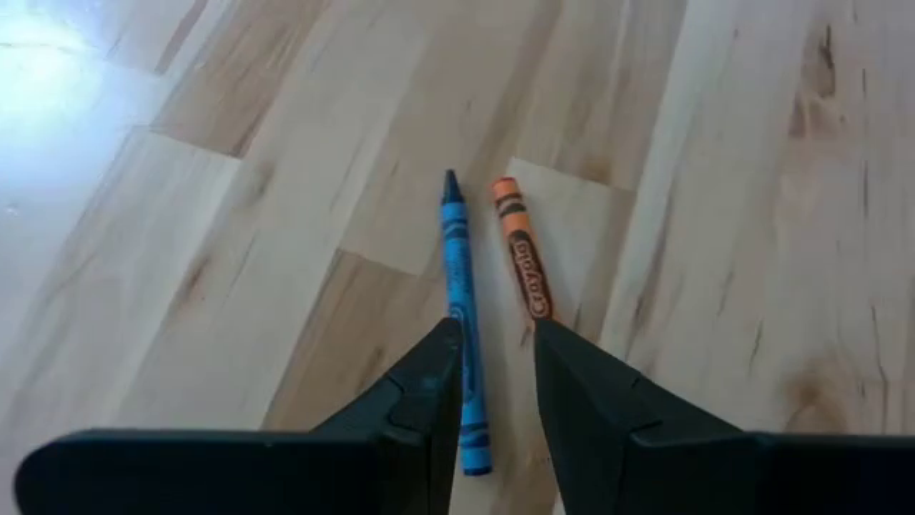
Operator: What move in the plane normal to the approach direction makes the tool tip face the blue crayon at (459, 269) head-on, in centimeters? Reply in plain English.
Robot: Shift 1.0 cm to the left and 0.4 cm up.
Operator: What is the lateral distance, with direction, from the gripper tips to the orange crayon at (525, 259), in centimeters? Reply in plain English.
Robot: My estimate is 1.0 cm to the right.
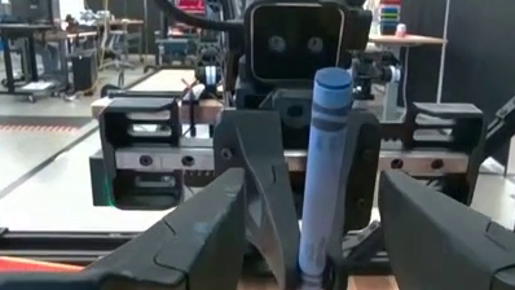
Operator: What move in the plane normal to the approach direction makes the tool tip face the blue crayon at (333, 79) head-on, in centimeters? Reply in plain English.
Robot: Shift 0.3 cm to the right and 3.0 cm up.
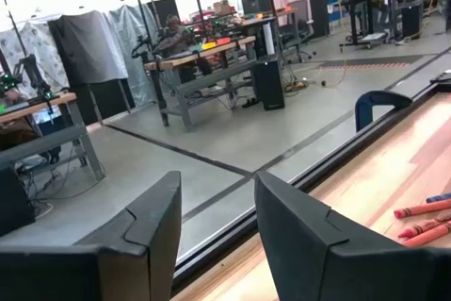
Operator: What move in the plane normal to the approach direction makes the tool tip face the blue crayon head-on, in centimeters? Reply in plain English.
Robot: Shift 26.6 cm to the right and 13.4 cm down.
